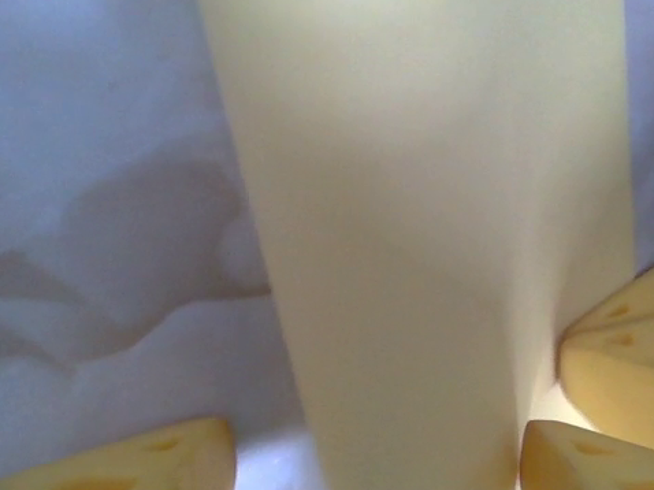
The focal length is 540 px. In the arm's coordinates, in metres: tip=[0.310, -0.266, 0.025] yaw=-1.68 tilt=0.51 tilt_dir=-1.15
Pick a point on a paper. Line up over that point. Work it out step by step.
Paper: at (93, 190)
Going straight down, the gripper lands at: (352, 419)
Error right in the image: about -0.040 m
Error up in the image: about 0.045 m
Image right, in the arm's axes = (cos(yaw), sin(yaw)) = (cos(-1.68), sin(-1.68)) = (-0.109, -0.994)
Image up, in the arm's axes = (-sin(yaw), cos(yaw)) = (0.994, -0.109)
Move = error right * image right + error up * image up = -0.040 * (-0.109, -0.994) + 0.045 * (0.994, -0.109) = (0.049, 0.035) m
New position = tip + move = (0.310, -0.266) + (0.049, 0.035) = (0.359, -0.231) m
Distance to move = sqrt(0.049^2 + 0.035^2) = 0.060 m
Already lined up (within 0.02 m)? 0.060 >= 0.02, so no
